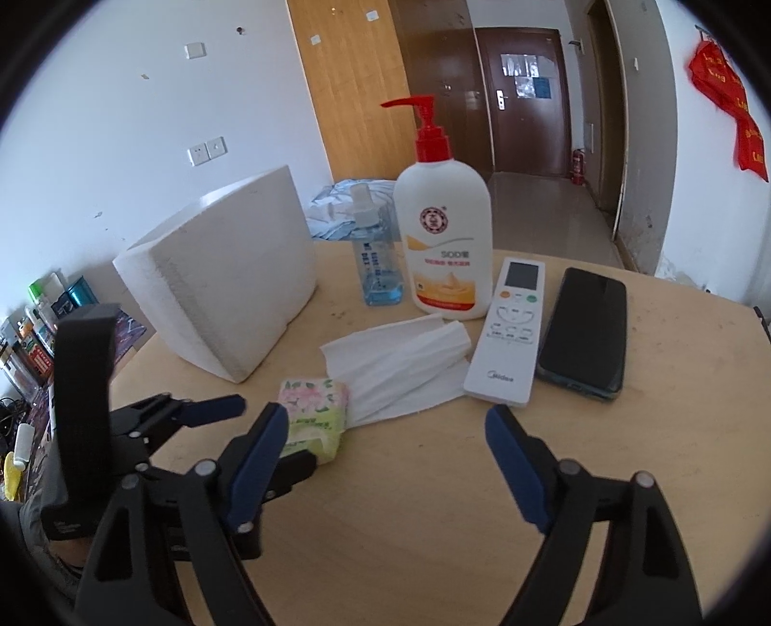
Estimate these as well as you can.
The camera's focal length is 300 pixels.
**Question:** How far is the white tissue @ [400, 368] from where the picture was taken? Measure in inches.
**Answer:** The camera sees the white tissue @ [400, 368] at a depth of 8.8 inches.

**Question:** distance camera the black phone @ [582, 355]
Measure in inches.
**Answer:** In this image, the depth of the black phone @ [582, 355] is roughly 7.8 inches.

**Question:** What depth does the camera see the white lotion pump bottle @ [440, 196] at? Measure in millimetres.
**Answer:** The estimated depth of the white lotion pump bottle @ [440, 196] from the camera is 199 millimetres.

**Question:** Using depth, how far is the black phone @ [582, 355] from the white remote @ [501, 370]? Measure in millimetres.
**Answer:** The distance of the black phone @ [582, 355] from the white remote @ [501, 370] is about 74 millimetres.

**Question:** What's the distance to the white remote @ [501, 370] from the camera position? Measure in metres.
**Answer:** The estimated depth of the white remote @ [501, 370] from the camera is 0.202 metres.

